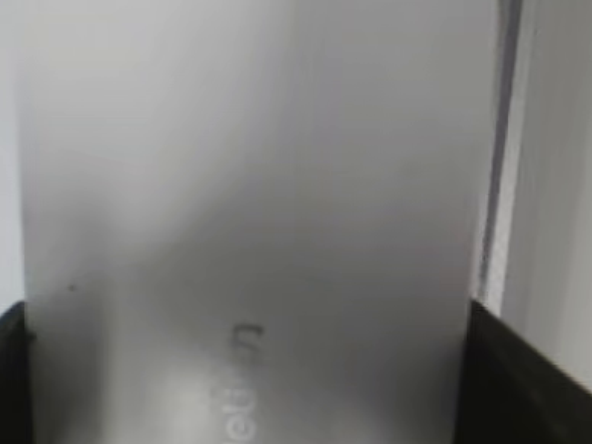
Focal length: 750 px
- how far is it the spot at pixel (292, 427) to the eraser seen at (252, 232)
- 31 mm
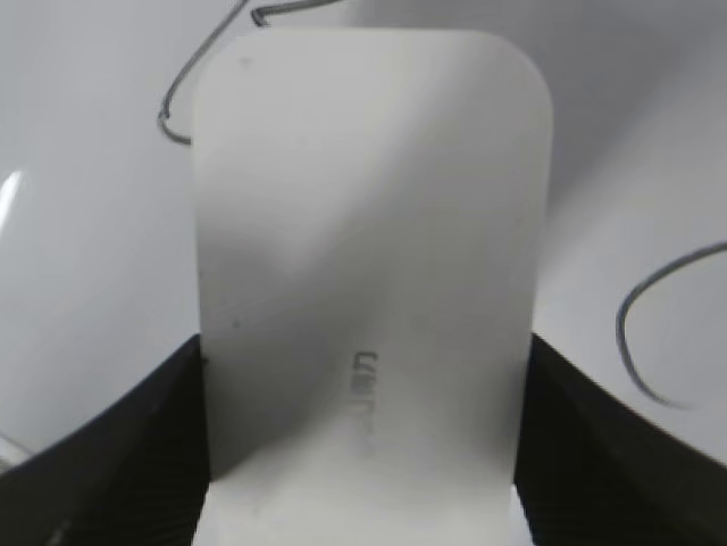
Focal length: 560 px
- how far is it the spot at pixel (178, 214) to the eraser seen at (369, 262)
- 127 mm
